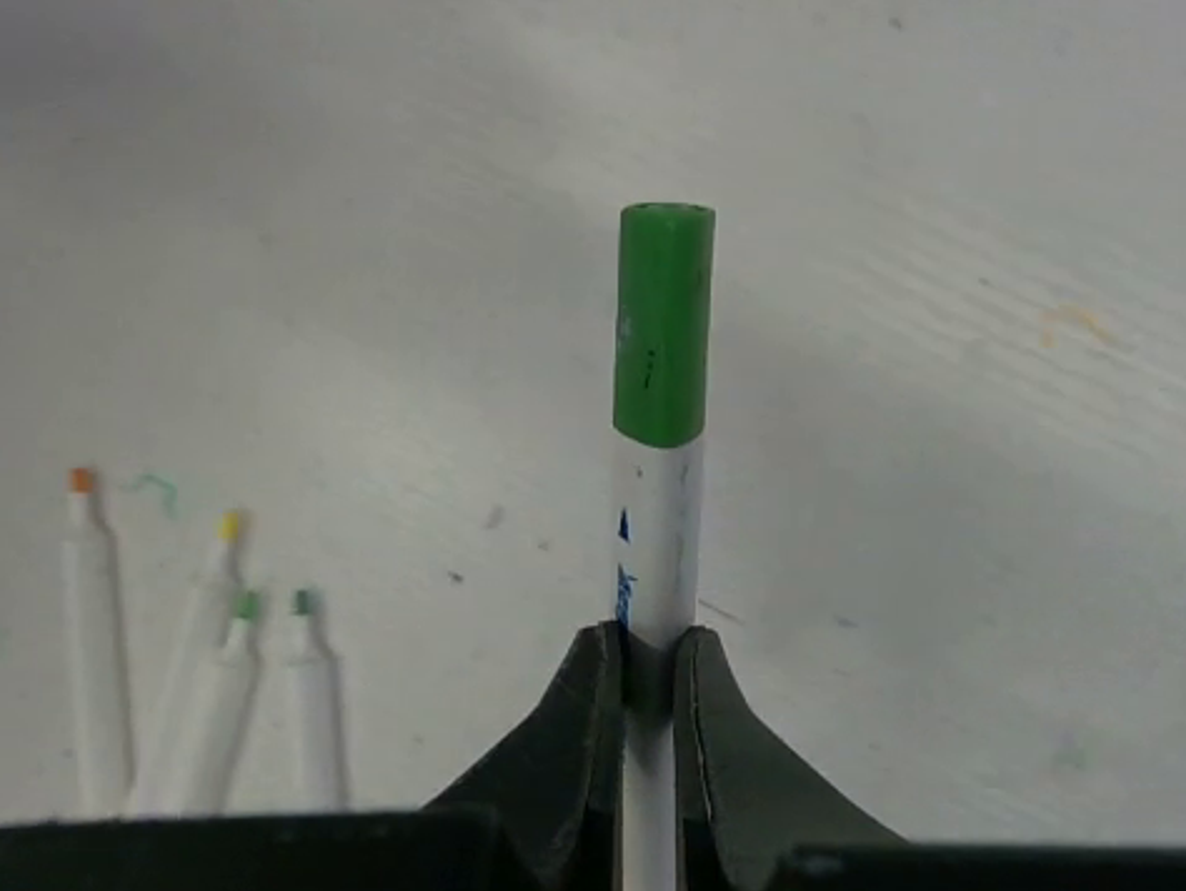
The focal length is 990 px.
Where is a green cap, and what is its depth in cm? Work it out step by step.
Location: (664, 279)
Endpoints: (656, 446), (668, 204)
Span in pixels = √((668 − 656)² + (446 − 204)²) = 242 px
True span ≈ 3.1 cm
Distance = focal length × true span / span in pixels = 990 × 3.1 / 242 = 12.7 cm
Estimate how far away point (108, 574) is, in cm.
29.5
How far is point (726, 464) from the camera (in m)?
0.25
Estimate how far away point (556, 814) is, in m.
0.08
